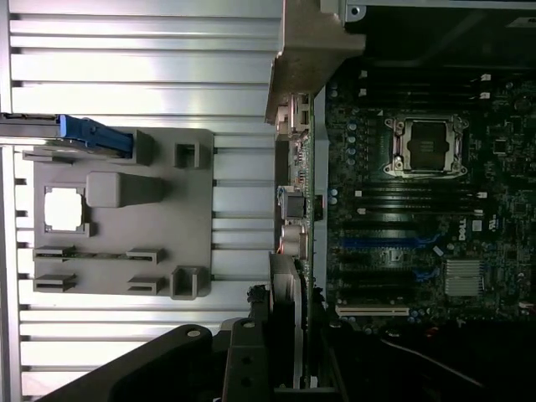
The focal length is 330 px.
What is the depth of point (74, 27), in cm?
39.9
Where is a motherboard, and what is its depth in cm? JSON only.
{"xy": [430, 200], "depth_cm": 39.3}
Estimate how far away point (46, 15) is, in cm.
39.8
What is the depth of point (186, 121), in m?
0.404
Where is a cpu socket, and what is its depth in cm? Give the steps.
Location: (427, 141)
Edge pixels: (393, 146), (461, 146)
Apparent size = 461 − 393 = 68 px
Actual size ≈ 8.1 cm
Depth = focal length × actual size ÷ apparent size = 330 × 8.1 ÷ 68 = 39.3 cm
